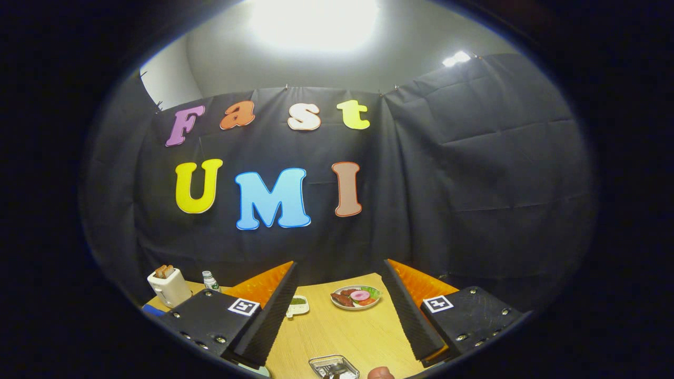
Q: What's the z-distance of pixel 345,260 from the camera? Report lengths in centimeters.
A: 74.1 centimeters
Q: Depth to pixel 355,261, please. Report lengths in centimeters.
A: 75.6 centimeters
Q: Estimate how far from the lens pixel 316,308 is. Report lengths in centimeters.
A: 46.7 centimeters
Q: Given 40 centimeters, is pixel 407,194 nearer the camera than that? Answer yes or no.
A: no
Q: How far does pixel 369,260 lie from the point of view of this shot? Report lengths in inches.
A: 30.7 inches
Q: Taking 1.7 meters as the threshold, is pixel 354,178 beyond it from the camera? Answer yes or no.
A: no
